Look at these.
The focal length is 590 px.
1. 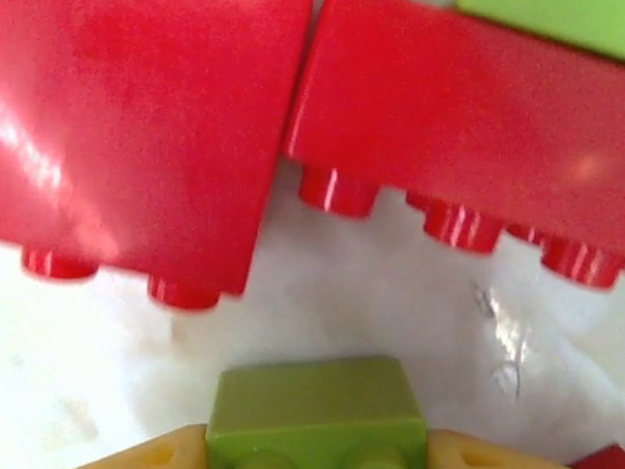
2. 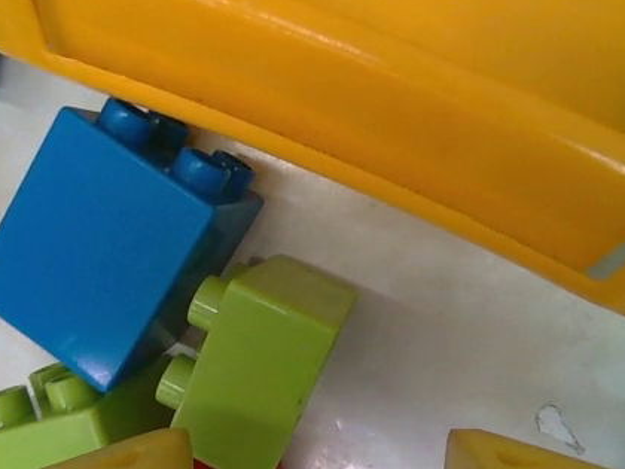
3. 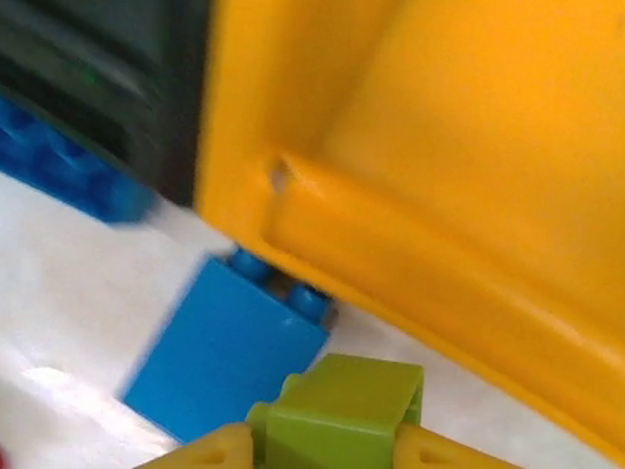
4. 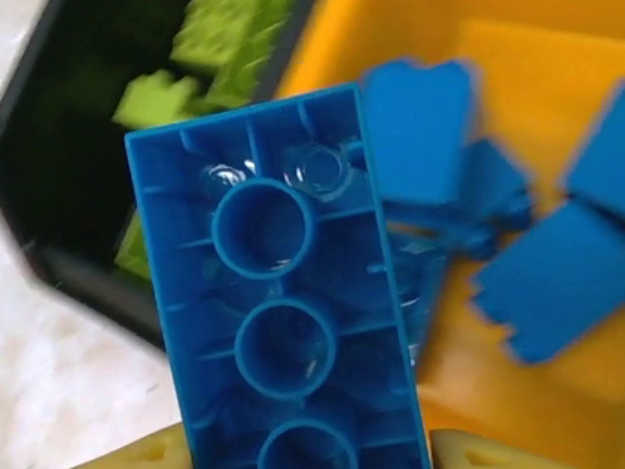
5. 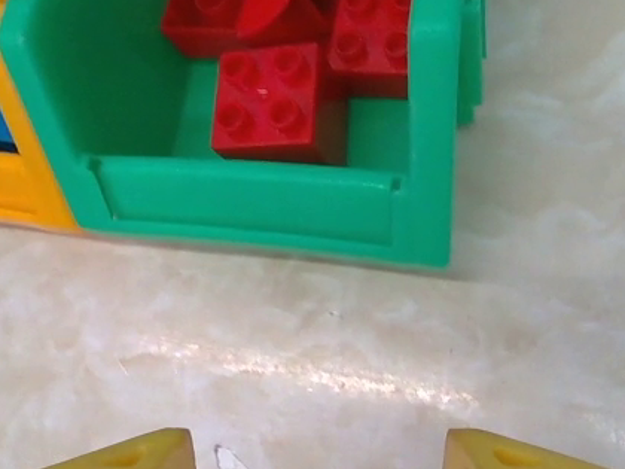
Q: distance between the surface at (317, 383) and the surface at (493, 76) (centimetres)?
Roughly 11.6 centimeters in a straight line.
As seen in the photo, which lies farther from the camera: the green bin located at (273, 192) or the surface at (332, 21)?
That's the surface at (332, 21).
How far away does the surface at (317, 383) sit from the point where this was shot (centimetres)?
I'd estimate 18.9 centimeters.
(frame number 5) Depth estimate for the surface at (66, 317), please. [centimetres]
22.7 centimeters, roughly.
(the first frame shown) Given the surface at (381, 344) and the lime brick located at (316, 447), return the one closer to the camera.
The lime brick located at (316, 447) sits closer.
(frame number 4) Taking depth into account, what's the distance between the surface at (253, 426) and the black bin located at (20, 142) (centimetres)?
It comes to 18.1 centimeters.
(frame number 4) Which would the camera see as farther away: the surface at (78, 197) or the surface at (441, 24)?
The surface at (78, 197).
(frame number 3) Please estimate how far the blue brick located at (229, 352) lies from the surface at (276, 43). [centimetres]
7.1 centimeters
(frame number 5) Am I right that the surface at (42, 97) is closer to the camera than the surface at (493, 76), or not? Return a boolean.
true
